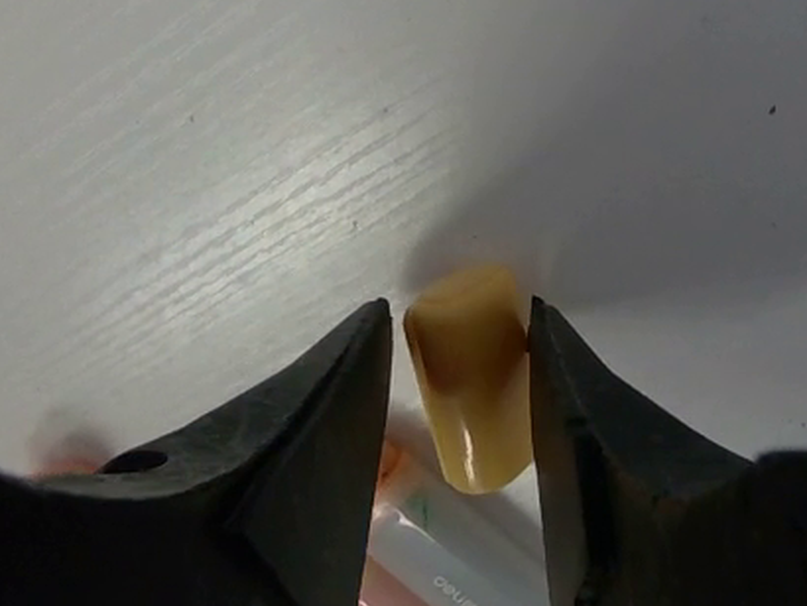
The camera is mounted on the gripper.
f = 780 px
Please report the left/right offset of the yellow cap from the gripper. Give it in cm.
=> 0.3 centimeters right
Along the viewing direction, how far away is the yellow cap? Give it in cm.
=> 14.2 centimeters
